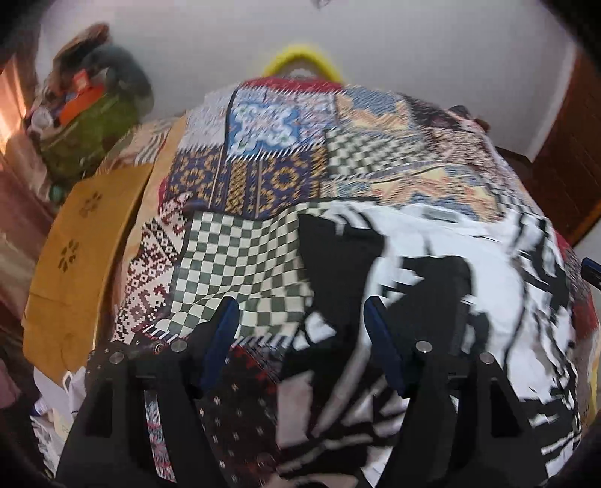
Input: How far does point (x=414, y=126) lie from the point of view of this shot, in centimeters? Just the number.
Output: 40.8
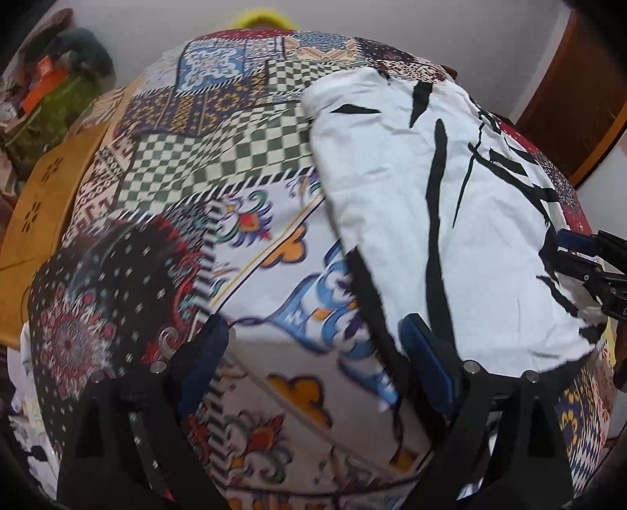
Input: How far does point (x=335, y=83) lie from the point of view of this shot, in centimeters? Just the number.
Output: 15.2
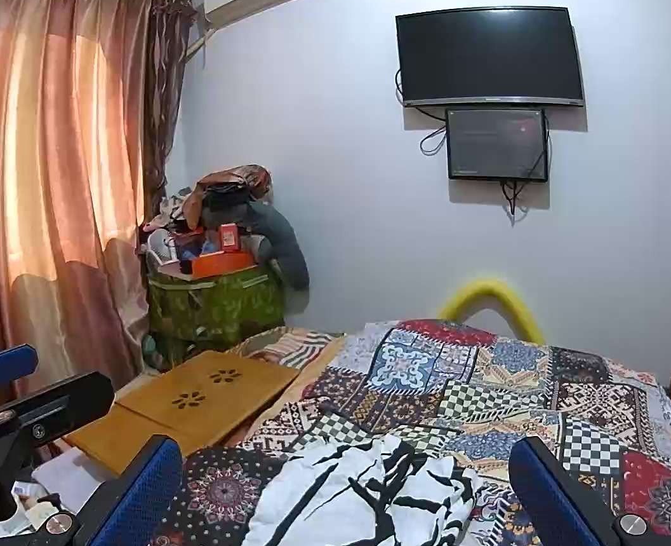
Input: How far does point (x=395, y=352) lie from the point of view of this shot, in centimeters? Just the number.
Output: 85.9
